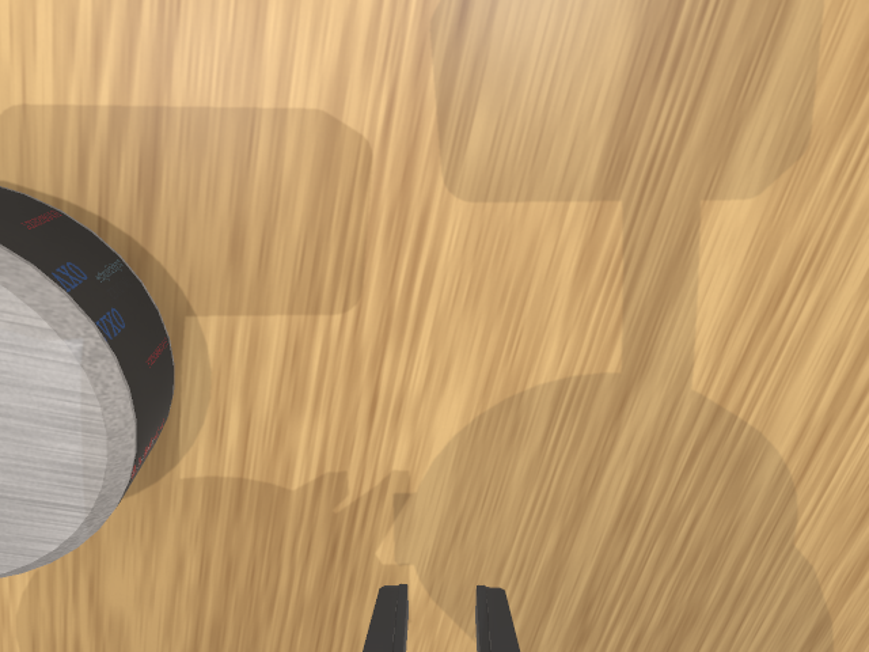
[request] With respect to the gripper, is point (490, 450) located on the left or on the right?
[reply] Right.
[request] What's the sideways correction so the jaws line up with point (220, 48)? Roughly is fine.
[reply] 5 cm to the left.
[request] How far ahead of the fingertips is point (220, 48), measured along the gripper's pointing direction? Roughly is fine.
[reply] Roughly 6 cm.
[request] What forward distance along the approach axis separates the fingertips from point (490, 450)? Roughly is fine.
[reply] Roughly 6 cm.
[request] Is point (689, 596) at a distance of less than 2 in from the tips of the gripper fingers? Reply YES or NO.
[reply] NO.
